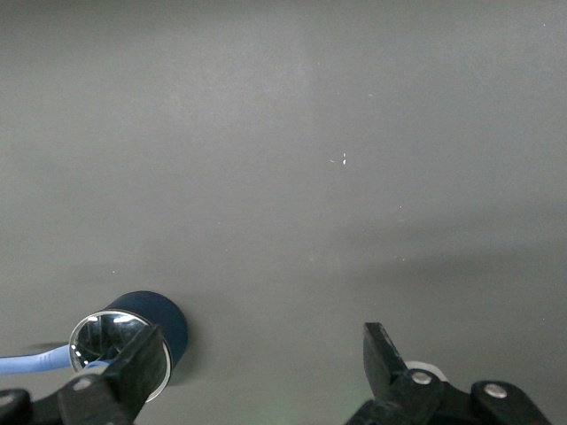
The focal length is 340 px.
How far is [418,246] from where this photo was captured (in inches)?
21.36

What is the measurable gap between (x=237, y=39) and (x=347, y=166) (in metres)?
0.250

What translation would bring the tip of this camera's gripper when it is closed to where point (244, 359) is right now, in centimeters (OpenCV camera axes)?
(-6.6, 19.7, 45.6)

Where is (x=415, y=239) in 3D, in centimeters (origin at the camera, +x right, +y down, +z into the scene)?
(20.4, 3.7, 54.0)

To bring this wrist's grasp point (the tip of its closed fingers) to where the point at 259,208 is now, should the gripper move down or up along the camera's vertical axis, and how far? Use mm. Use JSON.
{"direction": "up", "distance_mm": 75}

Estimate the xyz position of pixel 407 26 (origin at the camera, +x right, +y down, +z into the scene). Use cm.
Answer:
(17.0, -26.7, 47.8)

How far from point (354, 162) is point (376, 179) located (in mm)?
42

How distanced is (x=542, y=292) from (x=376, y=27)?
0.480 m

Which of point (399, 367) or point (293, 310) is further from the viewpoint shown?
point (293, 310)

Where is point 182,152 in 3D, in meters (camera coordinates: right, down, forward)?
(-0.168, -0.102, 0.552)

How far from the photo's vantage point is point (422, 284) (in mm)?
555

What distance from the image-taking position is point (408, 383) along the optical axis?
103 millimetres

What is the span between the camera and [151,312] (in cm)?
56.4

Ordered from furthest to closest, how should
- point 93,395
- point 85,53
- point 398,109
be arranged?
point 85,53
point 398,109
point 93,395

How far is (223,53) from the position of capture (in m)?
0.513

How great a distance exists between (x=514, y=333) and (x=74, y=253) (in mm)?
764

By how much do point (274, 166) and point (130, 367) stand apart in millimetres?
443

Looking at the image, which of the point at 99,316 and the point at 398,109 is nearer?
the point at 398,109

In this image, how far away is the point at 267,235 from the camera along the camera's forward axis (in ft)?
1.857

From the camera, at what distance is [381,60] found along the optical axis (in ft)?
1.612

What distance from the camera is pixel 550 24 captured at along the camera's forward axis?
1.508ft

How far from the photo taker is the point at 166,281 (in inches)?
23.78

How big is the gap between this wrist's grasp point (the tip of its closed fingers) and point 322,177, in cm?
39.7

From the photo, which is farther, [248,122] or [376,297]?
[376,297]

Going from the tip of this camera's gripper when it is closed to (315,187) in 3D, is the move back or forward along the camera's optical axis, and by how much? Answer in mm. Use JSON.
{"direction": "forward", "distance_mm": 376}

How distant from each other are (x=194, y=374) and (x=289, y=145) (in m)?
0.456

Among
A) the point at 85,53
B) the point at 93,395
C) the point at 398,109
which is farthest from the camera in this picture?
the point at 85,53
